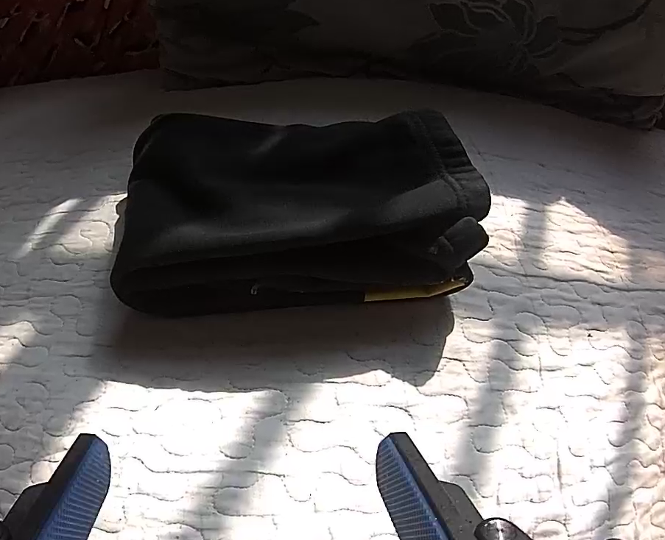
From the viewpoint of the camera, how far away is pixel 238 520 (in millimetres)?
174

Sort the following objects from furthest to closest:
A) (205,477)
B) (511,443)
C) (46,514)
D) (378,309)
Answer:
(378,309)
(511,443)
(205,477)
(46,514)

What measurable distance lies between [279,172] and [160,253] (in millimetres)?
88

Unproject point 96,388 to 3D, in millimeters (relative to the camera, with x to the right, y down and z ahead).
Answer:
(-119, 60, 202)

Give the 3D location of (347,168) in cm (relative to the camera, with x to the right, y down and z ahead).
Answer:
(1.0, -5.8, 25.5)

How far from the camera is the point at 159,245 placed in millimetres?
203

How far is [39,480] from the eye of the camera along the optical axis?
0.166 m

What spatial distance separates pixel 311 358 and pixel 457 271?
0.297ft

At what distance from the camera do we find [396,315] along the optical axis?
0.809 feet

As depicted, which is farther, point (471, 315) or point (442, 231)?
point (471, 315)

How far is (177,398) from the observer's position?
205 mm

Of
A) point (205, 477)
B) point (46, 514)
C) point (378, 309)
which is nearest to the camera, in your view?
point (46, 514)

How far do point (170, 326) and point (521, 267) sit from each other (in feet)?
0.727

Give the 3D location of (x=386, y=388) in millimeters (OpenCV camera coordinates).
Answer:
(28, 58, 221)

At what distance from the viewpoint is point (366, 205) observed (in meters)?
0.223

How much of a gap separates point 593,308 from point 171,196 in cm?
27.8

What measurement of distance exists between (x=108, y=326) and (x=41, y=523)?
0.589 feet

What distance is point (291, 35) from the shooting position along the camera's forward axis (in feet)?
1.337

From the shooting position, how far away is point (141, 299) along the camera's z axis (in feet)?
0.725

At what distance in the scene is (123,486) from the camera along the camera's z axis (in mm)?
174

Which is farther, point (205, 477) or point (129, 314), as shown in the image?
point (129, 314)

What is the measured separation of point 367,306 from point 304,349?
1.72 inches

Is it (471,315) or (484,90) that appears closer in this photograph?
(471,315)
